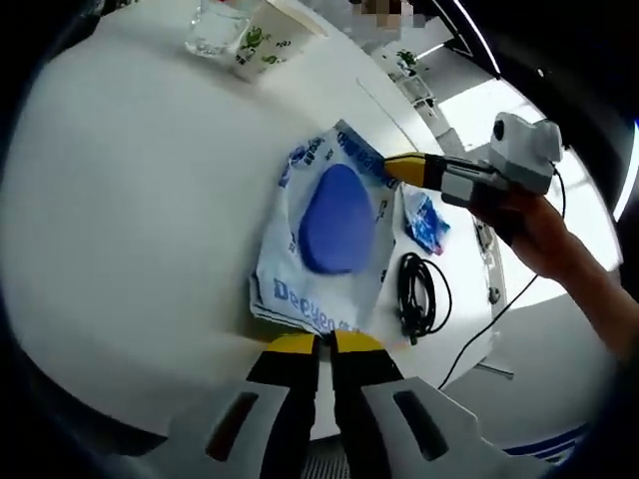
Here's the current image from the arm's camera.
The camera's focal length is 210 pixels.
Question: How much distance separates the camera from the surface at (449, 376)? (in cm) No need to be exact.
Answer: 30 cm

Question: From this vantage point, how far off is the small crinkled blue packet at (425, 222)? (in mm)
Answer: 322 mm

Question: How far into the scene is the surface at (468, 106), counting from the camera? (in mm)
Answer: 2842 mm

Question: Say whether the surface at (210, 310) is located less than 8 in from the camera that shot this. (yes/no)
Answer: yes

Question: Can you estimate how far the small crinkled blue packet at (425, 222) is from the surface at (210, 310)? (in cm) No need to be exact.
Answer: 33 cm

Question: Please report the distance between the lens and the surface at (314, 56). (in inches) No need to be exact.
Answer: 11 in

